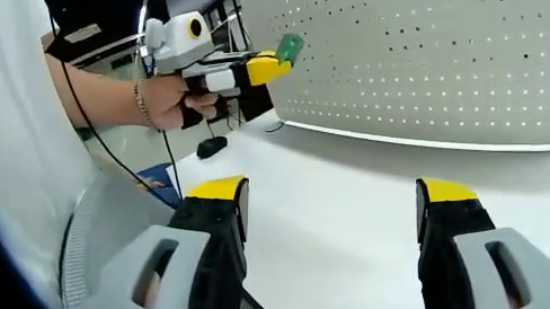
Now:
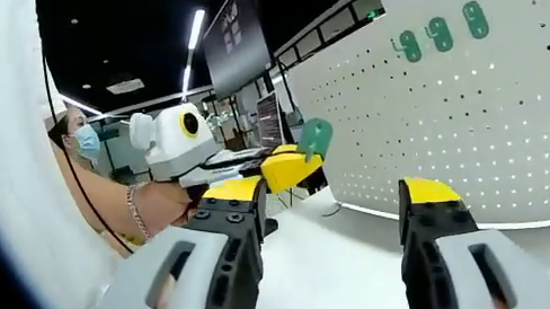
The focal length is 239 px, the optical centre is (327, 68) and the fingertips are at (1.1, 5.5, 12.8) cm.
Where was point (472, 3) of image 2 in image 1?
out of view
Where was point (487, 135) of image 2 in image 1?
[421, 67]
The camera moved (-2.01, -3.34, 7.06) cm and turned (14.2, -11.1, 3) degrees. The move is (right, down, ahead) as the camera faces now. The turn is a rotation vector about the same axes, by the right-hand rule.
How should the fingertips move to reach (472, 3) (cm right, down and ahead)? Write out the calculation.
Same point in image 1: out of view, so can't triangulate
Depth by eye ≈ 23.9 cm
Right of the camera ≈ 17.3 cm
Down from the camera ≈ -7.7 cm
From the fingertips = (right, down, depth) - fingertips = (17.3, -7.7, 23.9) - (1.1, 5.5, 12.8) = (16.2, -13.2, 11.1) cm
Between the fingers? no
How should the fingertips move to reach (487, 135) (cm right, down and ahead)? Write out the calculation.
Same point in image 1: (421, 67)
Lens distortion: too large to triangulate
Depth by eye ≈ 25.1 cm
Right of the camera ≈ 20.7 cm
Down from the camera ≈ 8.7 cm
From the fingertips = (right, down, depth) - fingertips = (20.7, 8.7, 25.1) - (1.1, 5.5, 12.8) = (19.6, 3.2, 12.3) cm
Between the fingers? no
